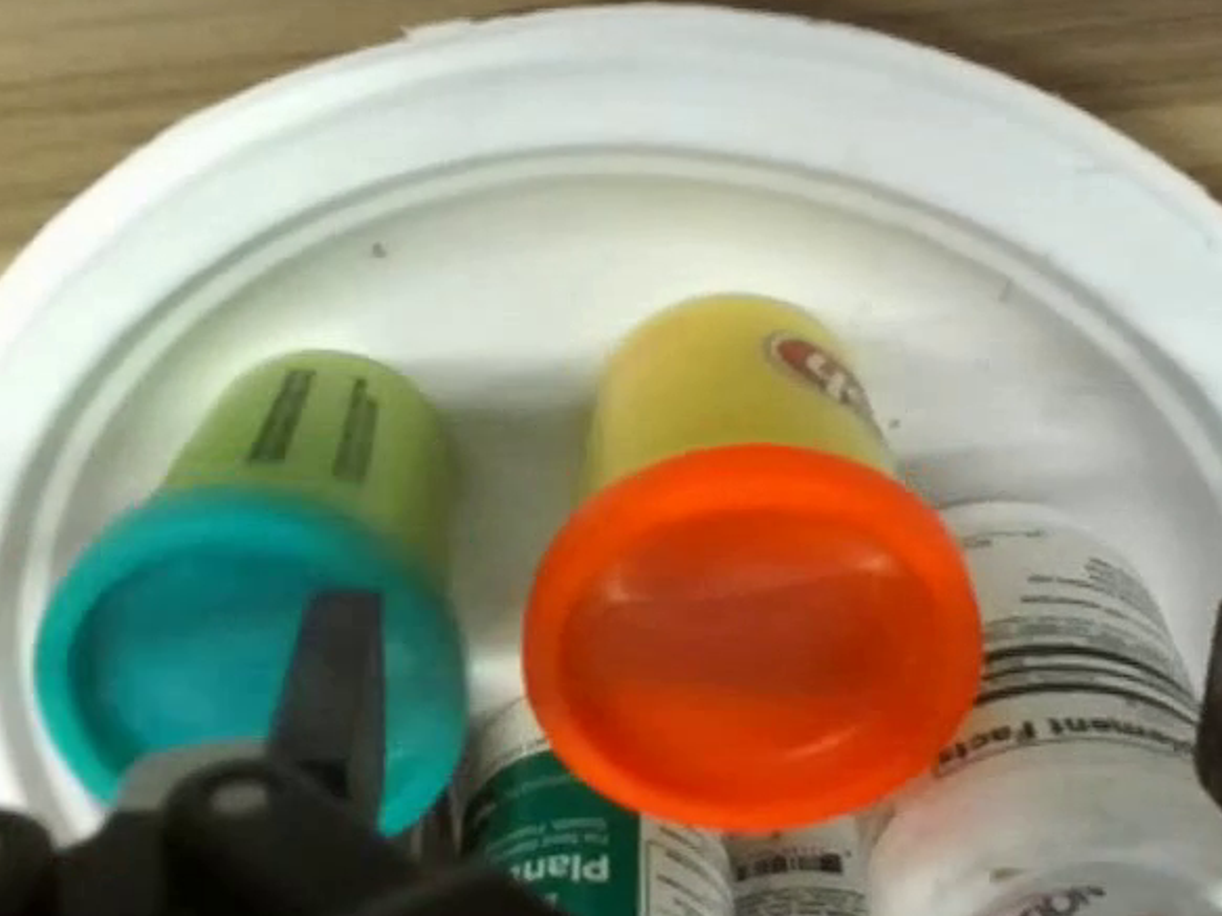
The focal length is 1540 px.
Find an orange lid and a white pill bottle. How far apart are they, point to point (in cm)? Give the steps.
Orange lid: pixel (749, 627), depth ≈ 16.7 cm
White pill bottle: pixel (1065, 873), depth ≈ 16.9 cm
Difference in the image plane ≈ 4.4 cm
Depth difference = 16.9 - 16.7 = 0.2 cm
Straight-line distance = sqrt(difference in the image plane^2 + depth difference^2) = sqrt(4.4^2 + 0.2^2) = 4.4 cm
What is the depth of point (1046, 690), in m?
0.188
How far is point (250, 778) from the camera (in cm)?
11.6
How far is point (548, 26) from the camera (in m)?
0.170
